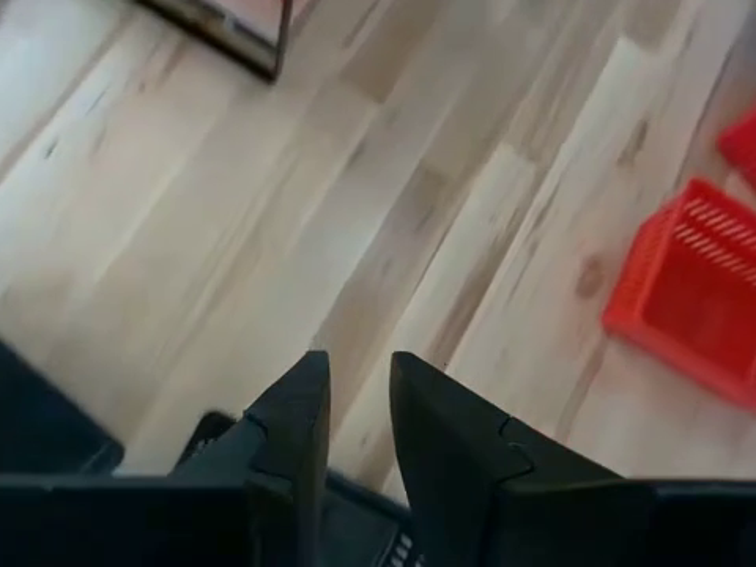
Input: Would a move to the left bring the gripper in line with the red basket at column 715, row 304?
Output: no
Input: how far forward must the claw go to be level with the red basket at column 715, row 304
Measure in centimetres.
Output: approx. 26.3 cm
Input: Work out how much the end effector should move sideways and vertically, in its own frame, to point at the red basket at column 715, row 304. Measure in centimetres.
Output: 29.1 cm to the right, 8.8 cm down
